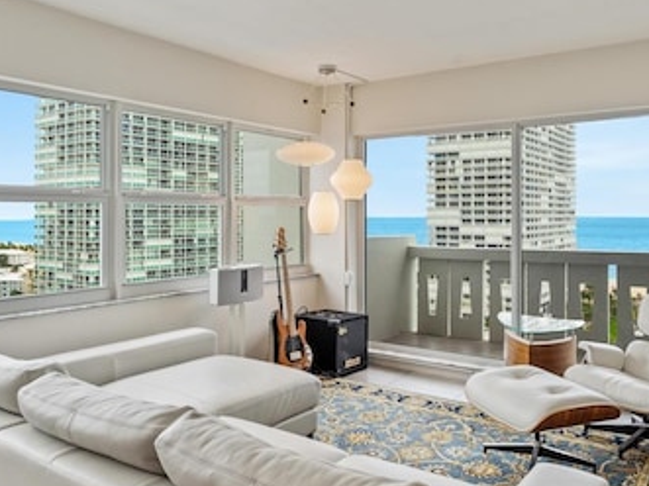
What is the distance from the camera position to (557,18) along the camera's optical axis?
338 cm

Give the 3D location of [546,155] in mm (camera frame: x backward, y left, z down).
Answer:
(-4475, -1800, -712)

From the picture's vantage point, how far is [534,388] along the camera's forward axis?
2926 millimetres

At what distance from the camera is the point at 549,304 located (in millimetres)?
4582

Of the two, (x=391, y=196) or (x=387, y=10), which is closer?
(x=387, y=10)

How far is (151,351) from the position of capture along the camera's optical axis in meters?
3.42

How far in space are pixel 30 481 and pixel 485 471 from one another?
211 cm

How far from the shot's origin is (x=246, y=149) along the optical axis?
15.9 feet

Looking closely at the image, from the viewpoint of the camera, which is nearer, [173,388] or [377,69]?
[173,388]

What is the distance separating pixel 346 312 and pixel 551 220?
1.93m

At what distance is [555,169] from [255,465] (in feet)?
12.7

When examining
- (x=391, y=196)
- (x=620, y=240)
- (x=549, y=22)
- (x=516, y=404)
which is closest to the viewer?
(x=516, y=404)

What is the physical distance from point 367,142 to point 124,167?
230 centimetres

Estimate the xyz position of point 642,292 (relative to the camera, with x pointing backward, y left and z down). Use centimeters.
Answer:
(-416, -238, 37)

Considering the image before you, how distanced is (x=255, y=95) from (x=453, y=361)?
280cm

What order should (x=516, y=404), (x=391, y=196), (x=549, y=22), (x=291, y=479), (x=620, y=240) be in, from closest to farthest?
(x=291, y=479)
(x=516, y=404)
(x=549, y=22)
(x=620, y=240)
(x=391, y=196)

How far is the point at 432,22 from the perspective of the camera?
3495 millimetres

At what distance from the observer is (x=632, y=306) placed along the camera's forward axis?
421 centimetres

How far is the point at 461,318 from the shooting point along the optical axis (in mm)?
5241

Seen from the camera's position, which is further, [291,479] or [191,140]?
[191,140]

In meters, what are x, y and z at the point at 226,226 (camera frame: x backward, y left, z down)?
(-4.64, 0.78, -0.15)

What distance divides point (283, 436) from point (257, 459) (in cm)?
106

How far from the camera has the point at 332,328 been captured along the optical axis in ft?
15.4
